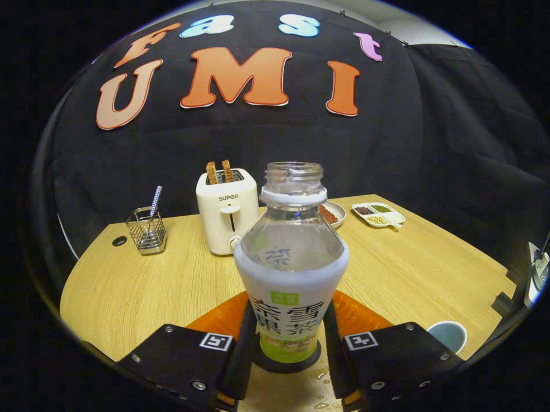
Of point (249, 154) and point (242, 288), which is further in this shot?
point (249, 154)

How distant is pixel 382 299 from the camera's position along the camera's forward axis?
0.242m

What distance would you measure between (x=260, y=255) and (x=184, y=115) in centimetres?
58.6

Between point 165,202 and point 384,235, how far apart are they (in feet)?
2.242

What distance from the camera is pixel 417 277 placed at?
0.271 m

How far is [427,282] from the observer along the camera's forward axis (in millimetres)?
250

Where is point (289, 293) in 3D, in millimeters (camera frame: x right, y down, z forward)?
(5, 44, 74)

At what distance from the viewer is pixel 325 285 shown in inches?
2.96

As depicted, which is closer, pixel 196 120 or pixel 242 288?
pixel 242 288

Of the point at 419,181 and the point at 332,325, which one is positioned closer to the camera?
the point at 332,325

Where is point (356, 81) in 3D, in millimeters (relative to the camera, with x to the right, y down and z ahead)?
(332, -633, 583)

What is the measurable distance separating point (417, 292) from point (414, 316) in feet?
0.211

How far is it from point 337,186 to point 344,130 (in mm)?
273

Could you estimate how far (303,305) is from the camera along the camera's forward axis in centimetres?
7.9

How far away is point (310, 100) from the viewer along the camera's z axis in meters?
0.572

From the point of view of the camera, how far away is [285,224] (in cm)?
8.2

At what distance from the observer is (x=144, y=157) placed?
476mm

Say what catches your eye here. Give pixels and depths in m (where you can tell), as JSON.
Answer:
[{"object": "divided snack dish", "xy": [378, 214], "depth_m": 0.532}, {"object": "cream toaster", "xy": [227, 213], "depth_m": 0.313}, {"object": "dark round coaster", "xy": [286, 363]}, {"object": "wire holder", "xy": [147, 230]}, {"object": "pale blue cup", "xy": [447, 335]}, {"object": "wooden table", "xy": [148, 286], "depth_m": 0.265}]
